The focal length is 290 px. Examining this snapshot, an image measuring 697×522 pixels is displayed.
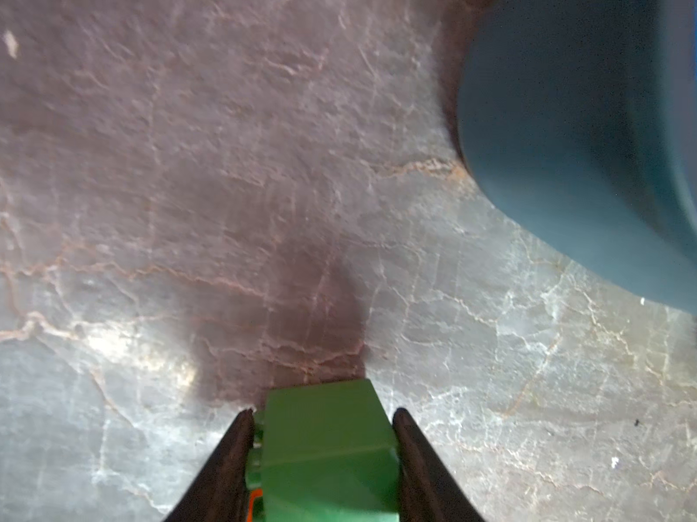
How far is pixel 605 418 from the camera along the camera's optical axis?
0.156 m

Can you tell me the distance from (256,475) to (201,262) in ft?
0.196

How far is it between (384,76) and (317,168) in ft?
0.118

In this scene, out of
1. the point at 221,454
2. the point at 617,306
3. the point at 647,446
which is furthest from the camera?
the point at 647,446

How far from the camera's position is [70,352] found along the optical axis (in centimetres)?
8.5

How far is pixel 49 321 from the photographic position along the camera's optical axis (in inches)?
3.24

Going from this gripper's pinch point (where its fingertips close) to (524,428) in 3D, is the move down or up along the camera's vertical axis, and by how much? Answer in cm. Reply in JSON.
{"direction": "down", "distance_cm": 2.2}

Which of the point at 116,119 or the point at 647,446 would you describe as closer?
the point at 116,119

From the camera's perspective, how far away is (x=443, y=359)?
0.408ft

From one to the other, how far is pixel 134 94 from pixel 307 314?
8.3 cm

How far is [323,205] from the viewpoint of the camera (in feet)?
0.328

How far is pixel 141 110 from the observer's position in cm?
8.0

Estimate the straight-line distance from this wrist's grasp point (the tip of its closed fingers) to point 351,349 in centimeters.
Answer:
2.8

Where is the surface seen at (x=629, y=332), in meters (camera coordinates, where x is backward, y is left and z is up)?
(-0.150, -0.130, -0.031)

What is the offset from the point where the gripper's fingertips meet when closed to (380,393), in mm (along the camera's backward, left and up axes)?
(-25, -22, 1)

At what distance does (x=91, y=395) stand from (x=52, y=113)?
0.266ft

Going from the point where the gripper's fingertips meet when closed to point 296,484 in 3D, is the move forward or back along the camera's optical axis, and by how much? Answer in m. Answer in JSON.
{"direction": "back", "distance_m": 0.018}

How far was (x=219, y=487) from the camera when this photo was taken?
6.3 cm

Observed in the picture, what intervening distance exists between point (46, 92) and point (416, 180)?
11.4cm

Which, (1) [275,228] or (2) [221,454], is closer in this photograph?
(2) [221,454]

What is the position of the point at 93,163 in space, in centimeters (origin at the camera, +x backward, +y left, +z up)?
(-7.9, 7.5, 2.7)

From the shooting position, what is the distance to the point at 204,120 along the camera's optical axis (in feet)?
0.280

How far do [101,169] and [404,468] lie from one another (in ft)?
0.379

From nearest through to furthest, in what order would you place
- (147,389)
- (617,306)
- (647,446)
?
(147,389)
(617,306)
(647,446)

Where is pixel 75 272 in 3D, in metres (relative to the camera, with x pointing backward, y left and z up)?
(-0.082, 0.083, -0.003)

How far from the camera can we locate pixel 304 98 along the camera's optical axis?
9.3 centimetres
